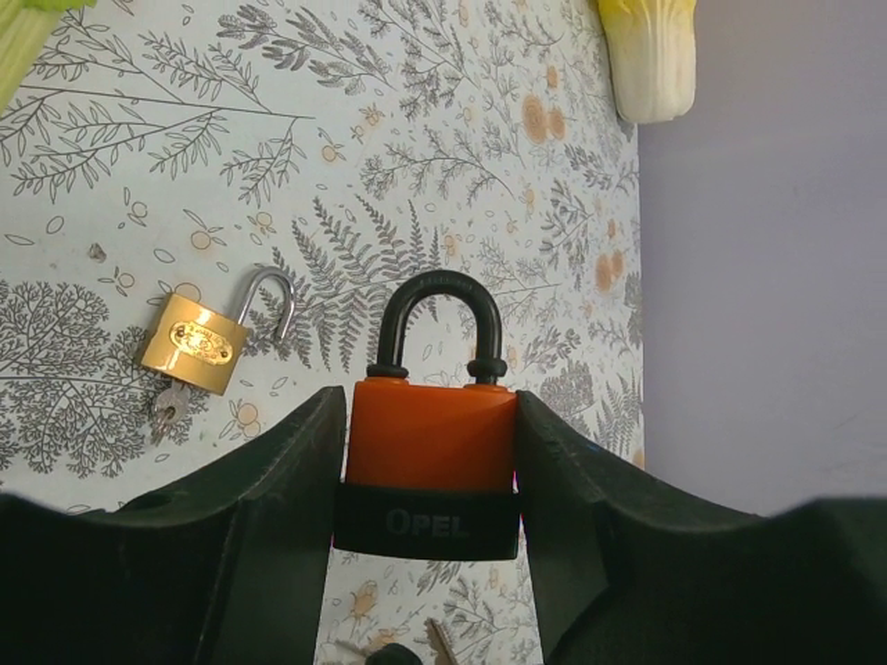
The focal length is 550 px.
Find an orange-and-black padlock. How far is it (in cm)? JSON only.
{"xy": [426, 492], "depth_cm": 12.7}
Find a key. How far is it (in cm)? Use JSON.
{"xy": [171, 405], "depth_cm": 22.0}
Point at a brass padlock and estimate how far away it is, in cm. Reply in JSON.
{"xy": [196, 345], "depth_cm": 21.7}
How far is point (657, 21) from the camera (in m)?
0.500
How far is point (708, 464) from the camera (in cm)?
63.5
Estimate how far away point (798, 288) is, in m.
0.570
